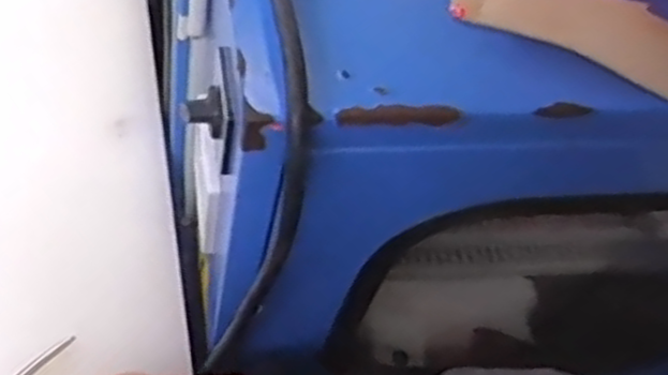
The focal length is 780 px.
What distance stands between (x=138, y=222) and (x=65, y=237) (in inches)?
2.86

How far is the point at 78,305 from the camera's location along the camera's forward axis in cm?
69.0

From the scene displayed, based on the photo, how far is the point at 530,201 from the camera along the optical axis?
0.566m

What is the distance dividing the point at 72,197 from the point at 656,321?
0.669 m

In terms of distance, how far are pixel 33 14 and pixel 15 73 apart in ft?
0.328

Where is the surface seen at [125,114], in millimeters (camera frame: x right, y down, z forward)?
(-226, -80, 821)

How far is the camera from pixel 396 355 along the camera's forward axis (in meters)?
0.997

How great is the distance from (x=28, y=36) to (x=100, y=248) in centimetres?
29.8

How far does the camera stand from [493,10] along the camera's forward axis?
0.490 meters

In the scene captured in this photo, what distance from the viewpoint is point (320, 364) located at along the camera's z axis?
0.786m

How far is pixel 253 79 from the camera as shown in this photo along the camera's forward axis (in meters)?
0.467

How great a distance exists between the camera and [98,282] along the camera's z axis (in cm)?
70.9

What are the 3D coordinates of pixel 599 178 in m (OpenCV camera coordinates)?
(0.166, -0.007, 0.551)

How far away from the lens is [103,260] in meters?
0.722

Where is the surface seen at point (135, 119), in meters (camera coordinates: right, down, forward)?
(-0.215, -0.073, 0.818)

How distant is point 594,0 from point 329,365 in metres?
0.438

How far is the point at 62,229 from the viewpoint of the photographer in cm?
72.7
